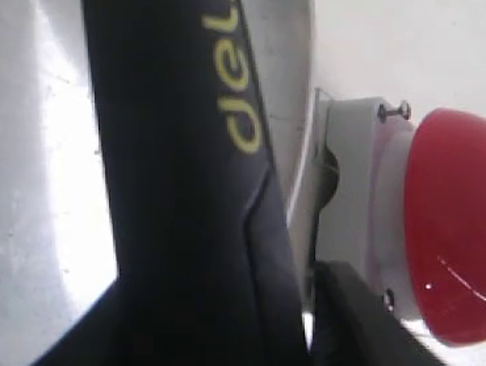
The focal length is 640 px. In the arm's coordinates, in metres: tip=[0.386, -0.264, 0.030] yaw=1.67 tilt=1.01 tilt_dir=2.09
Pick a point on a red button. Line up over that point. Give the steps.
Red button: at (484, 228)
Spot straight below the gripper: (73, 277)
Offset right in the picture ≈ 0.132 m
Offset up in the picture ≈ 0.000 m
Picture right, in the arm's axes = (cos(yaw), sin(yaw)) = (cos(1.67), sin(1.67)) = (-0.099, 0.995)
Picture up, in the arm's axes = (-sin(yaw), cos(yaw)) = (-0.995, -0.099)
Move = offset right × picture right + offset up × picture up = 0.132 × (-0.099, 0.995) + 0.000 × (-0.995, -0.099) = (-0.013, 0.131) m
Goal = tip + move = (0.386, -0.264) + (-0.013, 0.131) = (0.373, -0.133) m
Length of the move = √((-0.013)² + 0.131²) = 0.132 m
Lined up before the move (within 0.02 m)? 0.132 ≥ 0.02, so no
